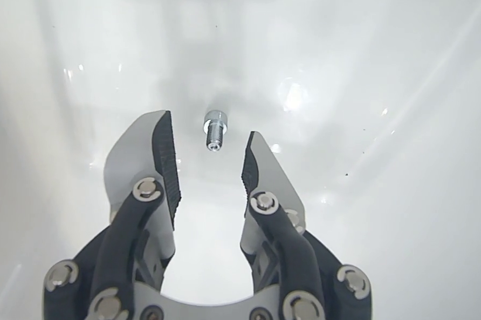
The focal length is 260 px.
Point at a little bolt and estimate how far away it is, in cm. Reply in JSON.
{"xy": [215, 132], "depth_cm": 13.0}
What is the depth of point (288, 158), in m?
0.156
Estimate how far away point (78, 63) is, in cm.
12.3
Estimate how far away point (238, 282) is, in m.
0.286
